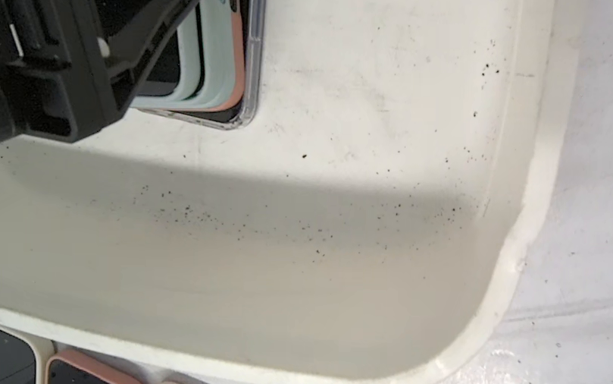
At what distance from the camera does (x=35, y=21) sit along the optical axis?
0.470ft

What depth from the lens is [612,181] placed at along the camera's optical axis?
0.197 m

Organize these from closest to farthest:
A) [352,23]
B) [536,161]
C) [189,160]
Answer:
[536,161], [352,23], [189,160]

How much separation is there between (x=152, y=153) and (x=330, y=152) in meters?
0.107

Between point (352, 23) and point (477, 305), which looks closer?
point (477, 305)

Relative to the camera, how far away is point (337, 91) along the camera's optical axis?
0.808ft

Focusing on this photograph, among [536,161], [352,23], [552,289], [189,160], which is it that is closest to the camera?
[536,161]

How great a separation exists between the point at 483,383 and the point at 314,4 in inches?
7.41

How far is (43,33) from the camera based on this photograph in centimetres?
14.4

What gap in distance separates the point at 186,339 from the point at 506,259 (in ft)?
0.437

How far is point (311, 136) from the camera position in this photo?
256mm

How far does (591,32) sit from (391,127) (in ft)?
0.310

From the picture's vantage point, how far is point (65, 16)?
14.4cm

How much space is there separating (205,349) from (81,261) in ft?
0.353

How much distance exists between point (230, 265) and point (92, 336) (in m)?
0.067

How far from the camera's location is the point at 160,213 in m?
0.305

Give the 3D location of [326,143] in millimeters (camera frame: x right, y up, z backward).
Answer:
(12, 23, -253)

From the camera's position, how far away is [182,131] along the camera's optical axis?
0.290 metres

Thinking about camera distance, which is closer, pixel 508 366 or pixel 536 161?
pixel 536 161

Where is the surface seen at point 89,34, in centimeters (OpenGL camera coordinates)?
(-5.6, 3.9, -14.8)

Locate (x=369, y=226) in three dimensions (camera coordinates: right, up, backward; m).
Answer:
(0.033, -0.016, -0.249)

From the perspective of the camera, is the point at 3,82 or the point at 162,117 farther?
the point at 162,117

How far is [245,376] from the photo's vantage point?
0.197 meters
